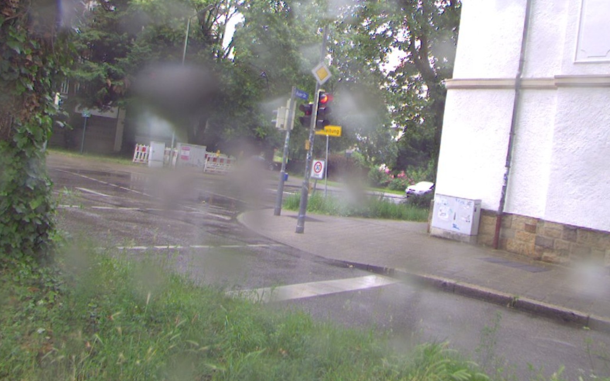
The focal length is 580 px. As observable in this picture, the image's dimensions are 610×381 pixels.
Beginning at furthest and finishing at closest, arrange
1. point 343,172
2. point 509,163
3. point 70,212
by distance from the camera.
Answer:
point 343,172, point 509,163, point 70,212

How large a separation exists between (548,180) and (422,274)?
4930 millimetres

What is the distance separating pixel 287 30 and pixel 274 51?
3085 mm

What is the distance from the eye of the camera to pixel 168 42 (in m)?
36.7

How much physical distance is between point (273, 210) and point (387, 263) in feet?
28.6

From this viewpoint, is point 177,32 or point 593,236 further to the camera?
point 177,32

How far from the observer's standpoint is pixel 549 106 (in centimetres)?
1288

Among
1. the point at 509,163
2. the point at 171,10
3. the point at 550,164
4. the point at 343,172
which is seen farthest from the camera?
the point at 343,172

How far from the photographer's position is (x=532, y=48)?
522 inches

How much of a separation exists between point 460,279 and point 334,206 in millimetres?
8802

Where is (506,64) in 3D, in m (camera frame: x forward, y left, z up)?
(13.70, -4.85, 2.92)

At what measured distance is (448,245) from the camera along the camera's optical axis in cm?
1341

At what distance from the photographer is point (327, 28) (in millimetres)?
12825

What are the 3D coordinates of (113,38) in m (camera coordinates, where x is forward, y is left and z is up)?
(32.09, 10.76, 8.23)

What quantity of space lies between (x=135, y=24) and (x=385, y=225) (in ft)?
77.8

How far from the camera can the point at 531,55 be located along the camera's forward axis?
13231mm

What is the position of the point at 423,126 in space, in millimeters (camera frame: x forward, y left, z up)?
(22472, -4647, 2420)

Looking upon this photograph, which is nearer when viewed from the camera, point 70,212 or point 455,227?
point 70,212

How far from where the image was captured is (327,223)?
15.3 metres

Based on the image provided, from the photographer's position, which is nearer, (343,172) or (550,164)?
(550,164)

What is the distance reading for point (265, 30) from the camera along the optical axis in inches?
1371

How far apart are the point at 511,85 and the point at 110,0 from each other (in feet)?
92.1

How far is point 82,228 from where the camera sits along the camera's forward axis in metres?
9.32
